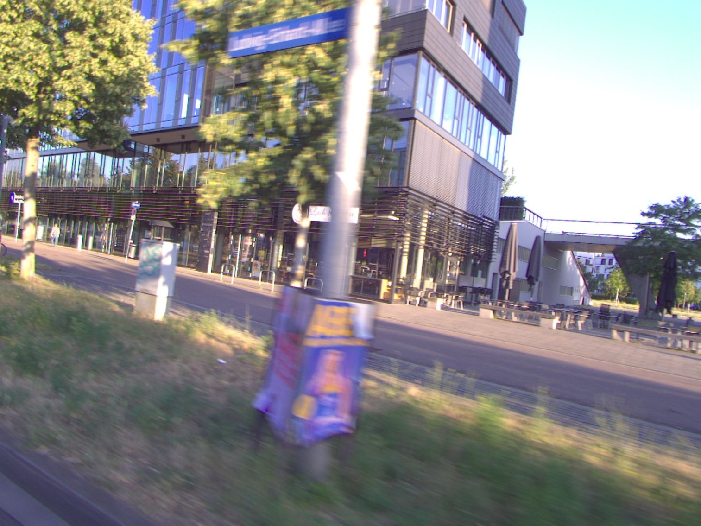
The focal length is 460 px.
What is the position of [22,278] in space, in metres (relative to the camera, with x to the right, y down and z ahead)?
(-7.91, 0.36, 11.01)

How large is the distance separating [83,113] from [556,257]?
42202 mm

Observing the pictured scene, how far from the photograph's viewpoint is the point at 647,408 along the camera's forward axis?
24.0 ft

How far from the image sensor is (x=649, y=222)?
29230 mm

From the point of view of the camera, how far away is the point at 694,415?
7.27 meters

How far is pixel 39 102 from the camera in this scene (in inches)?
394

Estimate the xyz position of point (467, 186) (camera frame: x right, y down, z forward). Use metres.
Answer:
(6.50, -4.05, 25.45)

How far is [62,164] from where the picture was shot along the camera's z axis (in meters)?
41.3

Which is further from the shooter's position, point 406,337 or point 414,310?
point 414,310

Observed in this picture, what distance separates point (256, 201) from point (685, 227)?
31185 millimetres

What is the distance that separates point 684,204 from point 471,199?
14.4 m

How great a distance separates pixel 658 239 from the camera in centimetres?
2856

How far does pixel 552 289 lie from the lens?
4405 centimetres

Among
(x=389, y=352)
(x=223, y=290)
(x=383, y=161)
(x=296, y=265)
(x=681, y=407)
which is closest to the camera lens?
(x=383, y=161)

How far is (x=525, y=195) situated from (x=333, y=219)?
34840mm

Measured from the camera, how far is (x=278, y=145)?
6060mm

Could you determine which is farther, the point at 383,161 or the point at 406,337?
the point at 406,337

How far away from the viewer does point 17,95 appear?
1000cm

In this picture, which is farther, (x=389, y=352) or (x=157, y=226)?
(x=157, y=226)

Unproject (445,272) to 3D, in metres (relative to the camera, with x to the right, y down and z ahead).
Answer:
(5.04, 0.51, 24.30)

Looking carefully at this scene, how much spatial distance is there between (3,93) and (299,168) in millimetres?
9305

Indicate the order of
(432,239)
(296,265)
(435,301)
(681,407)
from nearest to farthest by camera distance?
(296,265) < (681,407) < (435,301) < (432,239)

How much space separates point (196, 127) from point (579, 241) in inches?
1543
